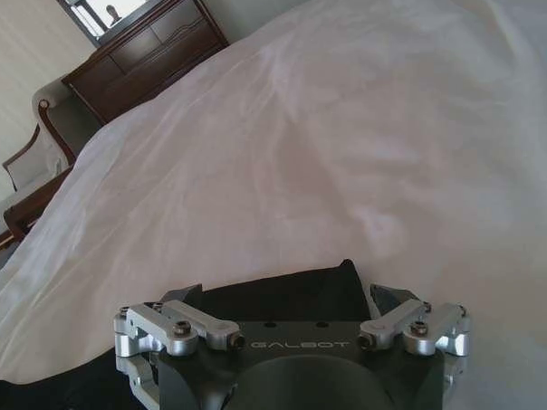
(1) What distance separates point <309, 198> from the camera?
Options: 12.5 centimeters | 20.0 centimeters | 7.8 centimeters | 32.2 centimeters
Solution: 32.2 centimeters
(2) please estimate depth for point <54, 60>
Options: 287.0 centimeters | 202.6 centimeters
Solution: 287.0 centimeters
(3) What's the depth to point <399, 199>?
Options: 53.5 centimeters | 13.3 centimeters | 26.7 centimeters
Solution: 26.7 centimeters
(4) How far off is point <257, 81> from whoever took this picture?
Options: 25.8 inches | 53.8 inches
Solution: 25.8 inches
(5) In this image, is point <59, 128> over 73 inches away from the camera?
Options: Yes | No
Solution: Yes
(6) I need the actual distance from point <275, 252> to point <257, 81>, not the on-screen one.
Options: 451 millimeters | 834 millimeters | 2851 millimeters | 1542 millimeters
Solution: 451 millimeters
